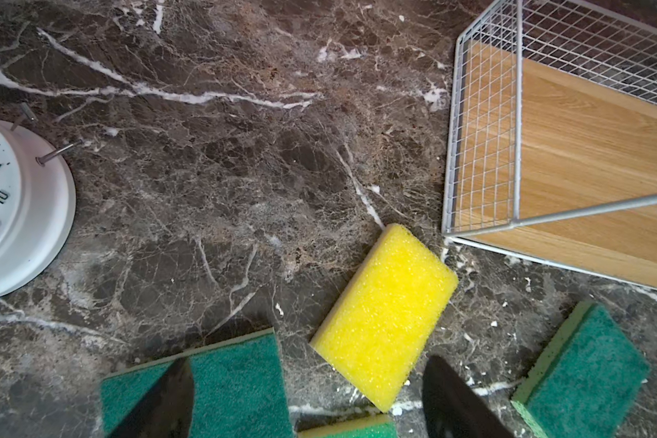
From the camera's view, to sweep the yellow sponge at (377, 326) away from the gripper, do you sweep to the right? yes
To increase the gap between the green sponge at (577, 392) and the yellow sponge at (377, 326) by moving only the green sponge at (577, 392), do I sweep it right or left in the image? right
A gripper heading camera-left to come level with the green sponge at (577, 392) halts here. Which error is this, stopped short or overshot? overshot
